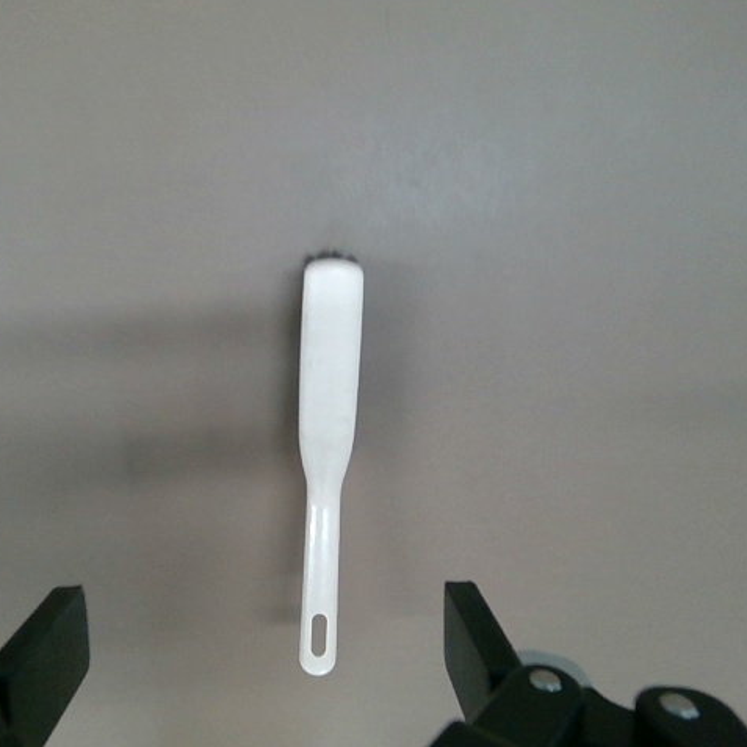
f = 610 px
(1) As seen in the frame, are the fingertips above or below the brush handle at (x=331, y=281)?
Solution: Below
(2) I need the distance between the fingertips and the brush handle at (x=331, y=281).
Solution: About 25.4cm
